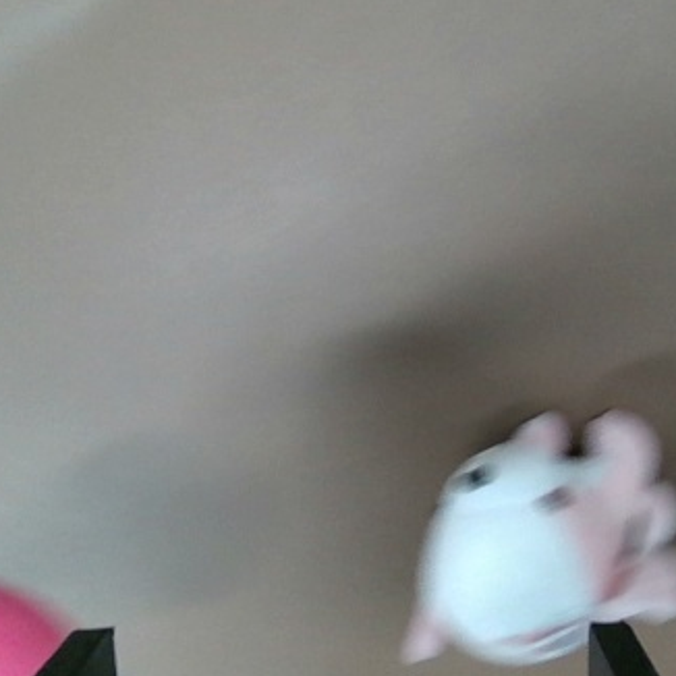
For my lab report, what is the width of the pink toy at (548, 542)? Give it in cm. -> Looks like 11.1 cm.
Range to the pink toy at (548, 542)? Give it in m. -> Somewhere near 0.399 m.
